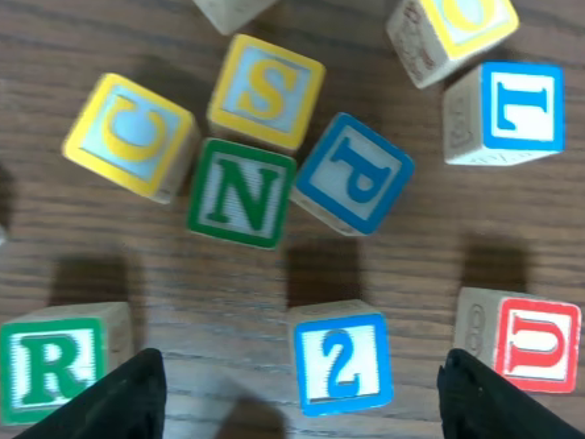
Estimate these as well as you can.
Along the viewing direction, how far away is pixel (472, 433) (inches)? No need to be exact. I'd estimate 3 inches.
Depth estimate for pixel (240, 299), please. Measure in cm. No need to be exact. 16 centimeters.
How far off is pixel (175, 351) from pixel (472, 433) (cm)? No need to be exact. roughly 11 centimeters
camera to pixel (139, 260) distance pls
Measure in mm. Roughly 158 millimeters from the viewpoint.
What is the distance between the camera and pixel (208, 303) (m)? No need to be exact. Pixel (208, 303) sits about 0.16 meters away.
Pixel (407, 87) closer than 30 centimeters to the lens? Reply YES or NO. YES
